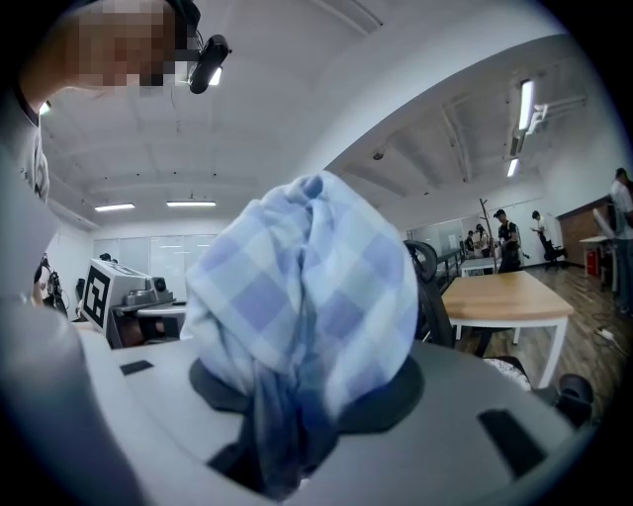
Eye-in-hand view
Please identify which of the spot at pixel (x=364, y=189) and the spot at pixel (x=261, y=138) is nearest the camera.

spot at pixel (x=261, y=138)

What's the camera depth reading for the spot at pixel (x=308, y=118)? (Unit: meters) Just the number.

1.76

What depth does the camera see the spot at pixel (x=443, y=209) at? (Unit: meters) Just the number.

4.26

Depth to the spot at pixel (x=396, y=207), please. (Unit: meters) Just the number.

5.76

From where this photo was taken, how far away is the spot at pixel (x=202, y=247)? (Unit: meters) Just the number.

3.91

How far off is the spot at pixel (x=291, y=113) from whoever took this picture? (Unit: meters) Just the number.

2.07

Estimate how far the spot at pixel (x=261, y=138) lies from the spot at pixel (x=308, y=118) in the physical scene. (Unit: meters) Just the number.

1.27

